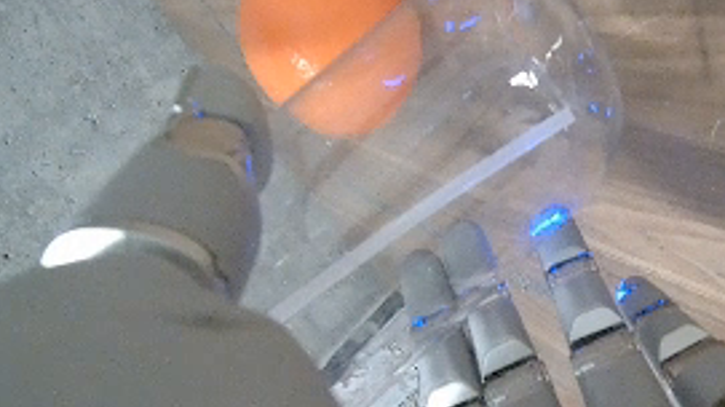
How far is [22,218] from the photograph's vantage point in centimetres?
82.8

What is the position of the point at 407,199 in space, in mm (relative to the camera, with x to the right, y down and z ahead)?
(11, -1, 143)

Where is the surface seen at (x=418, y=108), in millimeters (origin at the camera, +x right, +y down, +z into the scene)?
(14, -20, 149)

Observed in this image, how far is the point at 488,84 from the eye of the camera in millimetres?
146

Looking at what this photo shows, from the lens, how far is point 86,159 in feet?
2.770

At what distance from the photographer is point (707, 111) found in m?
0.175

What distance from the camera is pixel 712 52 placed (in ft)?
0.527

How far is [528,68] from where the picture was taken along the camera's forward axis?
0.145m

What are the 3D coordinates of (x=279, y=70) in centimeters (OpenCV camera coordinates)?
(-3.0, -4.8, 28.0)

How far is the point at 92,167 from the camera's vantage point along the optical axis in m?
0.848

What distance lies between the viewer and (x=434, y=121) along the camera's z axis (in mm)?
146

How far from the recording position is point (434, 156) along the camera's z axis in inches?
5.67
